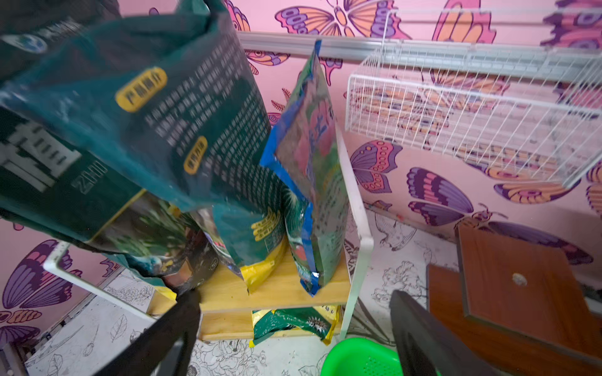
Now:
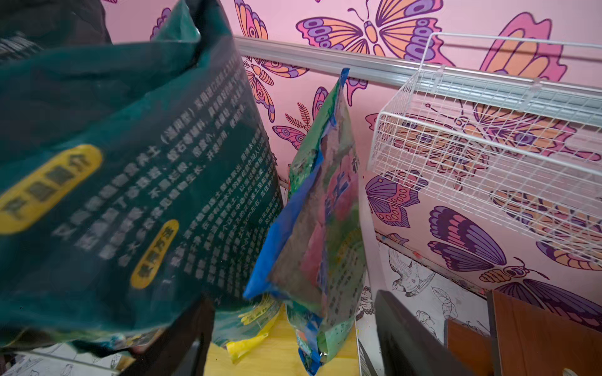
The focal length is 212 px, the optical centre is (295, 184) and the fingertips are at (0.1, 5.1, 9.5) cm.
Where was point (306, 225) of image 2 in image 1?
[296, 132]
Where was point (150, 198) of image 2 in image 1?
[190, 116]
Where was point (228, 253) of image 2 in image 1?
[240, 174]
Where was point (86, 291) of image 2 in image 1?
[163, 160]
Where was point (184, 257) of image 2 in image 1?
[213, 165]
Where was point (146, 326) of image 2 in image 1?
[196, 198]
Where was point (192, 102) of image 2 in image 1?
[211, 53]
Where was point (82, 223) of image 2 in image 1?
[158, 119]
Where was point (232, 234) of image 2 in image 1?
[242, 163]
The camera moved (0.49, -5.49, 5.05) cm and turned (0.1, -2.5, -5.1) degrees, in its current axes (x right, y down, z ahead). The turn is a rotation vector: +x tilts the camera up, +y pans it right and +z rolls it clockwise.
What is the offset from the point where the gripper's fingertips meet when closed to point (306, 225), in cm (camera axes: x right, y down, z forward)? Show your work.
In image 1: (296, 132)
Lens distortion: small, but non-square pixels can throw off triangulation
Estimated depth: about 10.6 cm
Right of the camera: about 0.6 cm
Down from the camera: about 1.9 cm
Offset = (right, down, depth) - fingertips = (0.6, 1.9, 10.6) - (0.1, 5.1, 9.5) = (0.5, -3.2, 1.1) cm
Would closing now pinch that exact spot? no
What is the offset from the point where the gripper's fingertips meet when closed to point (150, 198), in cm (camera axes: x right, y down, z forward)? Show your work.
In image 1: (190, 116)
Lens distortion: small, but non-square pixels can throw off triangulation
Estimated depth: about 9.4 cm
Right of the camera = (x - centre x) * depth / focal length = (150 - 295) * 9.4 / 212 = -6.4 cm
Down from the camera = (y - centre y) * depth / focal length = (198 - 184) * 9.4 / 212 = 0.6 cm
Offset = (right, down, depth) - fingertips = (-6.4, 0.6, 9.4) - (0.1, 5.1, 9.5) = (-6.5, -4.5, -0.1) cm
Would closing now pinch that exact spot? no
